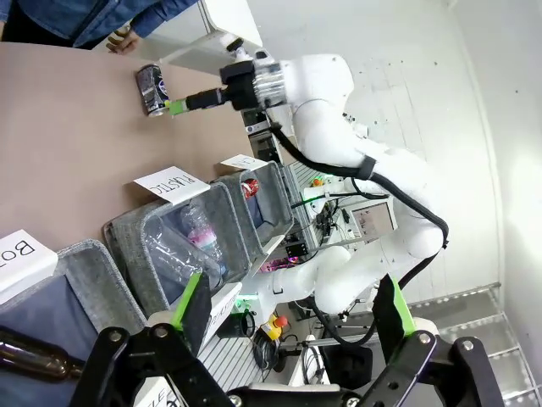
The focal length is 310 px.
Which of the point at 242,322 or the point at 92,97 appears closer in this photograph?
the point at 92,97

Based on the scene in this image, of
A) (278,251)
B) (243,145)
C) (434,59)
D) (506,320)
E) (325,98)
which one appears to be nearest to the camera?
(325,98)

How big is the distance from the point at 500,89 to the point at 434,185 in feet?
8.59

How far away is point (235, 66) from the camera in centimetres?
52.8

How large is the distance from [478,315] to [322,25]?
12.841 feet

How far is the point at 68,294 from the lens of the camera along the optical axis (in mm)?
371

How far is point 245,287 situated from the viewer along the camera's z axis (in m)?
1.01

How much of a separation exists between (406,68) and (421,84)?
22.0cm

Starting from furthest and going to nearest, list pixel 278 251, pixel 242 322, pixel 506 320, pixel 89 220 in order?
pixel 506 320 > pixel 278 251 > pixel 242 322 > pixel 89 220

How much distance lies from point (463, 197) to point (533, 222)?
90.0cm

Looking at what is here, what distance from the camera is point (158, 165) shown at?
629 mm

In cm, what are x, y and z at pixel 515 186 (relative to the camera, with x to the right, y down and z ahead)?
(242.8, -21.8, 236.6)

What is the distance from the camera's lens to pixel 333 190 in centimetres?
233.2

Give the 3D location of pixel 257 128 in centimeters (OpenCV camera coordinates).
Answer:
(-8.8, -53.3, 201.5)

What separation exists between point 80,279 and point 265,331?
32.64 inches

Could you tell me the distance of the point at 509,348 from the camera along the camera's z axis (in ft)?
8.47

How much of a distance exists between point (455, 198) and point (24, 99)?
3559 millimetres

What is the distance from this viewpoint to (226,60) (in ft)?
10.23

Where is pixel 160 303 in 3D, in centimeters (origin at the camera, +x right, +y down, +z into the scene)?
(-17.2, 14.9, 44.3)

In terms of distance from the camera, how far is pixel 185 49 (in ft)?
4.62

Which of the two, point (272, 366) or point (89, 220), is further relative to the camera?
point (272, 366)

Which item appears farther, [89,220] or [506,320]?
[506,320]

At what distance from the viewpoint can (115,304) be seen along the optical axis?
1.329 ft
